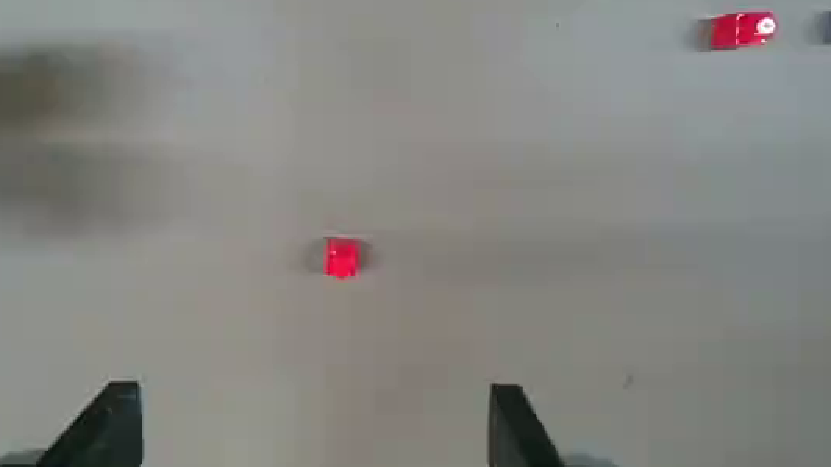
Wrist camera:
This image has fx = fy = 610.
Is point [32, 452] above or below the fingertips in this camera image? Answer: Below
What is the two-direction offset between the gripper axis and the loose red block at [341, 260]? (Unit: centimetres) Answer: Left by 0.9 centimeters, down by 6.6 centimeters
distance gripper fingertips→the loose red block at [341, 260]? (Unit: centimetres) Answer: About 43.8 centimeters
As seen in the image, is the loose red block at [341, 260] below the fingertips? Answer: No
